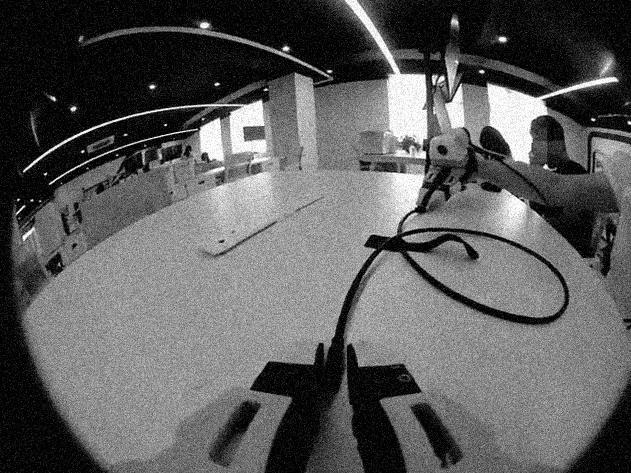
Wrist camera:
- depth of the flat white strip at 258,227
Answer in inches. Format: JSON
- {"value_in": 12.4}
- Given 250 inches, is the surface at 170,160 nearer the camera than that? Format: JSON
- {"value": true}
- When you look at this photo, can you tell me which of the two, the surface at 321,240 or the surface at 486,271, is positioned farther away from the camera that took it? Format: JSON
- {"value": "surface at 321,240"}
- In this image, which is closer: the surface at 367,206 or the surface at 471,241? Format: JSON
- {"value": "surface at 471,241"}
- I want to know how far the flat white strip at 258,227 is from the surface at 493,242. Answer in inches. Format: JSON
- {"value_in": 14.1}
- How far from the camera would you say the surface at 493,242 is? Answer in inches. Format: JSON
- {"value_in": 9.2}
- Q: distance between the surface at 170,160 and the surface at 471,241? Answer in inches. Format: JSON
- {"value_in": 214.7}
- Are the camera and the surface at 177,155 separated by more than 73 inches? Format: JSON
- {"value": true}
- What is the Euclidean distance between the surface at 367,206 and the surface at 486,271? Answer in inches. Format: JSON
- {"value_in": 10.0}
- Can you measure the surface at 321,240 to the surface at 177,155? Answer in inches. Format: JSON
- {"value_in": 211.0}
